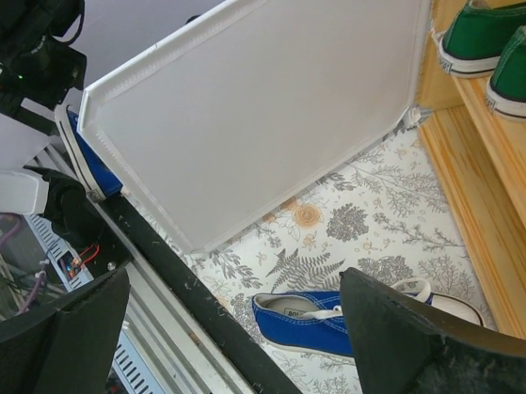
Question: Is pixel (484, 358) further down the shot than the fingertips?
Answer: yes

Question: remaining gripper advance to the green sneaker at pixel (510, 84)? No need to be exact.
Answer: approx. 24 centimeters

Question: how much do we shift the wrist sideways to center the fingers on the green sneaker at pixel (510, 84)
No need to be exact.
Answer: right 26 centimeters

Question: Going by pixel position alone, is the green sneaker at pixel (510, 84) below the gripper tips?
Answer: no

